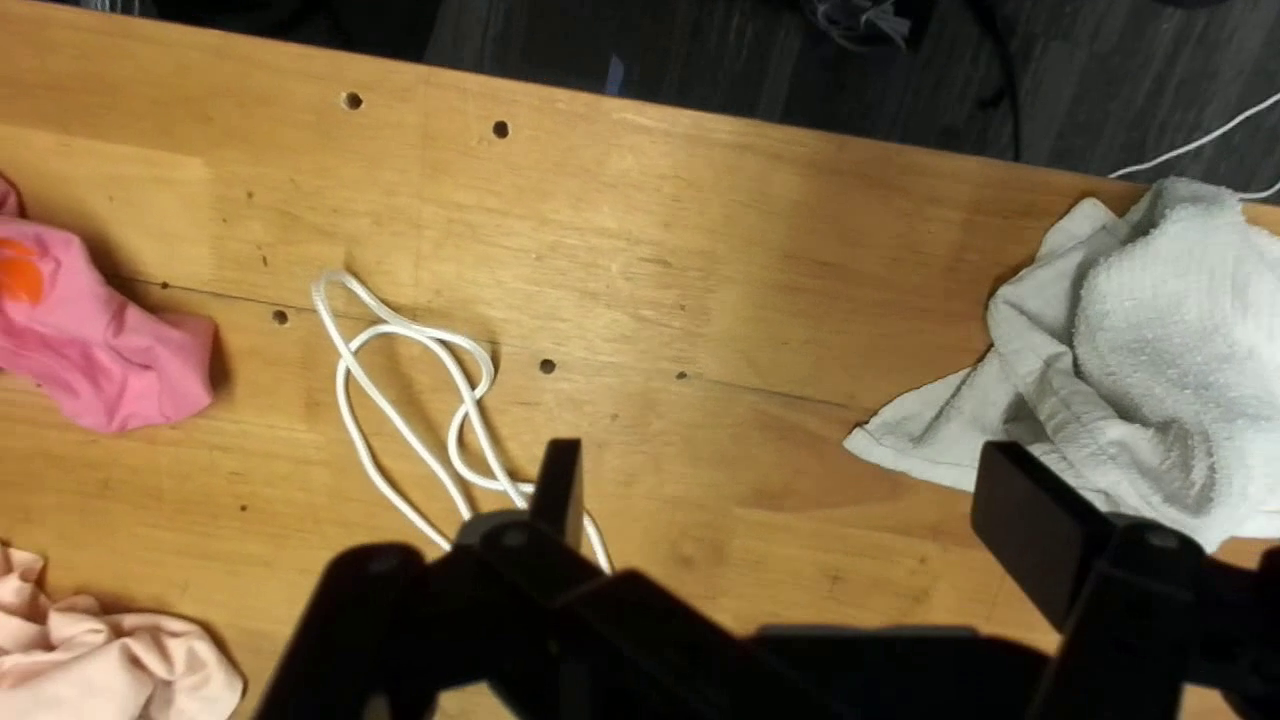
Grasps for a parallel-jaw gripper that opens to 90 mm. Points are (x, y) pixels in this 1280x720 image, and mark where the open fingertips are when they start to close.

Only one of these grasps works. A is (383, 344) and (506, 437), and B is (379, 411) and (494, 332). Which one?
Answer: B

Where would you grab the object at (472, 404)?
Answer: [[369, 401], [498, 337]]

